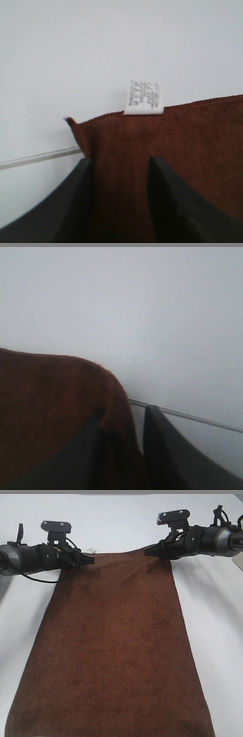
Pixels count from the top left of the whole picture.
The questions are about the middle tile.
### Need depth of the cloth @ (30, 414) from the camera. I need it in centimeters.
Close to 20.0 centimeters.

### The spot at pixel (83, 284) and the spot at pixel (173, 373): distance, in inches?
They're about 5.2 inches apart.

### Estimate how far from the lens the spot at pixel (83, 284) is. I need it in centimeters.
Estimated at 25.8 centimeters.

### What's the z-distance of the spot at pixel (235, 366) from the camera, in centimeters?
Roughly 21.2 centimeters.

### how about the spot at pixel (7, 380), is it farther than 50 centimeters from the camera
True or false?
False.

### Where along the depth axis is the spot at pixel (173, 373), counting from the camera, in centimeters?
Close to 20.7 centimeters.

